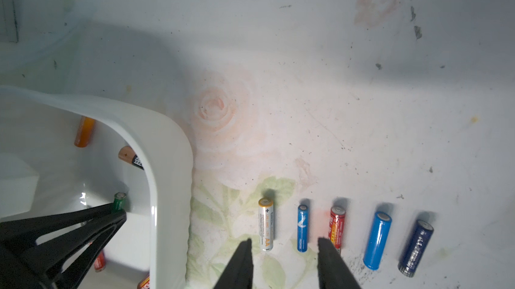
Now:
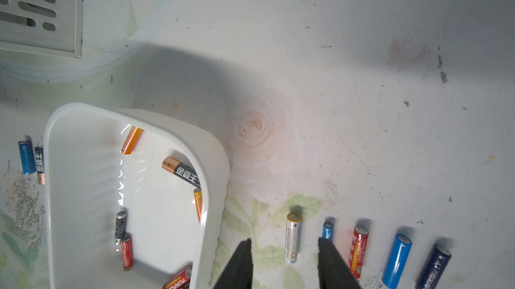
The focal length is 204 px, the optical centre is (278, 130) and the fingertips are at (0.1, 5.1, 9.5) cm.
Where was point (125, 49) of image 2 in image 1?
[64, 27]
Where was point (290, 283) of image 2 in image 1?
[269, 271]
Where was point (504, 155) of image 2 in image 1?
[487, 116]
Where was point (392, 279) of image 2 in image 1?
[373, 259]
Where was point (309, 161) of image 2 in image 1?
[278, 139]
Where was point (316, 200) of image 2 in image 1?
[289, 182]
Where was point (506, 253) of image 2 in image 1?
[492, 223]
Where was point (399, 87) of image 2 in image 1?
[369, 47]
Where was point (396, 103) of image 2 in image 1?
[367, 66]
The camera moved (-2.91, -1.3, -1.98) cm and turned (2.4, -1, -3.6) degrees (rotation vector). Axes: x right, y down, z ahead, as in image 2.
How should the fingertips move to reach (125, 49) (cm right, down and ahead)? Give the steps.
Match in image 1: (64, 27)
Lens distortion: small
With the camera's turn undone = (64, 27) rotated by (-2.4, 1, 3.6) degrees = (82, 27)
Disparity in x = 82 − 125 = -43 px
Pixels from centre = 82 − 278 = -196 px
Depth = (focal length × move right − pixels from centre × move ahead) / disparity = (204 × (-2.91) − (-196) × (-1.98)) / (-43) = (-593.64 − 388.08) / (-43) = -981.72 / (-43) = 22.8 cm
Right of the camera ≈ -17.2 cm
Down from the camera ≈ -8.6 cm
Offset = (right, down, depth) − fingertips = (-17.2, -8.6, 22.8) − (0.1, 5.1, 9.5) = (-17.3, -13.7, 13.3) cm
Between the fingers? no
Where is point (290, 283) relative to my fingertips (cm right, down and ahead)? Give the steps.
Match in image 1: (269, 271)
Lens distortion: small
With the camera's turn undone = (269, 271) rotated by (-2.4, 1, 3.6) degrees = (263, 283)
Disparity in x = 263 − 290 = -27 px
Pixels from centre = 263 − 278 = -15 px
Depth = (focal length × move right − pixels from centre × move ahead) / disparity = (204 × (-2.91) − (-15) × (-1.98)) / (-27) = (-593.64 − 29.7) / (-27) = -623.34 / (-27) = 23.1 cm
Right of the camera ≈ 1.3 cm
Down from the camera ≈ 16.1 cm
Offset = (right, down, depth) − fingertips = (1.3, 16.1, 23.1) − (0.1, 5.1, 9.5) = (1.2, 11.0, 13.6) cm
Between the fingers? no
